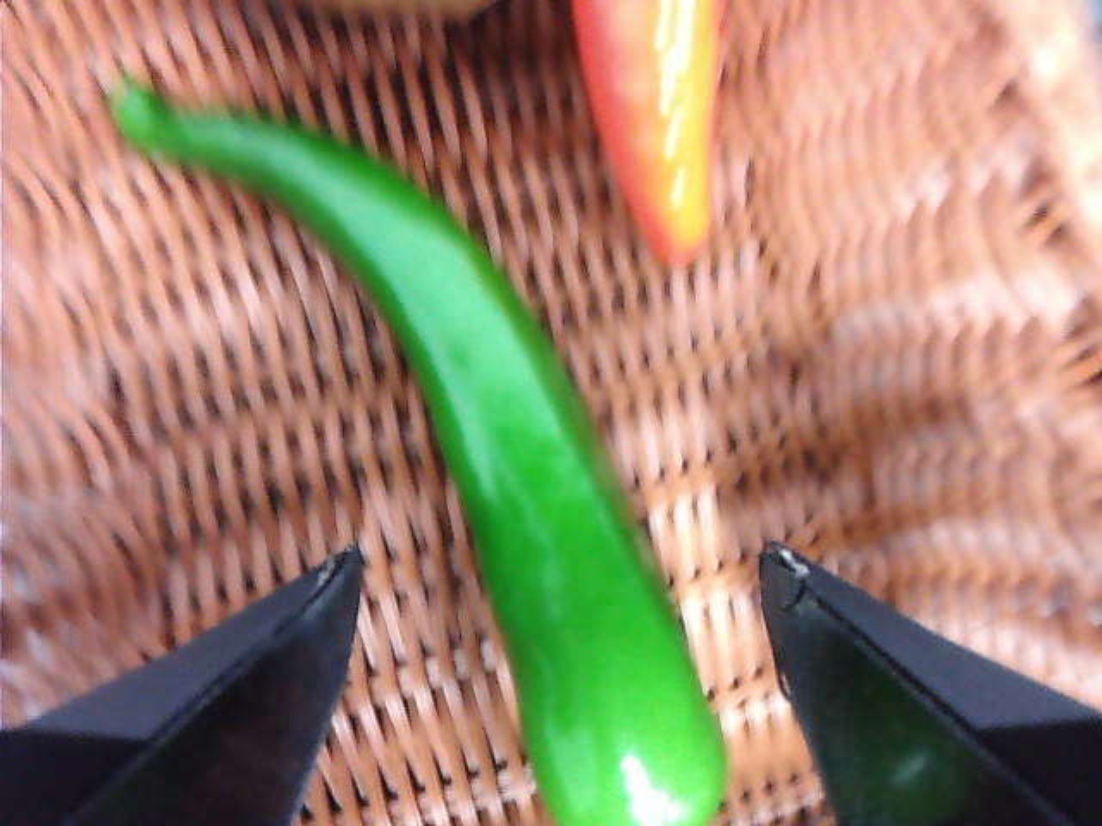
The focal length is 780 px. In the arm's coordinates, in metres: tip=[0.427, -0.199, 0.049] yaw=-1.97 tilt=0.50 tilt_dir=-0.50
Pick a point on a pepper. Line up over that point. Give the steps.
Pepper: pixel (534, 498)
Spot straight below the gripper: (563, 572)
Gap right in the picture ≈ -0.005 m
Gap up in the picture ≈ 0.013 m
Picture right, in the arm's axes = (cos(yaw), sin(yaw)) = (cos(-1.97), sin(-1.97)) = (-0.389, -0.921)
Picture up, in the arm's axes = (-sin(yaw), cos(yaw)) = (0.921, -0.389)
Move = gap right × picture right + gap up × picture up = -0.005 × (-0.389, -0.921) + 0.013 × (0.921, -0.389) = (0.014, 0.000) m
Target = tip + move = (0.427, -0.199) + (0.014, 0.000) = (0.441, -0.199) m
Distance to move = √(0.014² + 0.000²) = 0.014 m
Lined up before the move (within 0.02 m)? 0.014 < 0.02, so yes
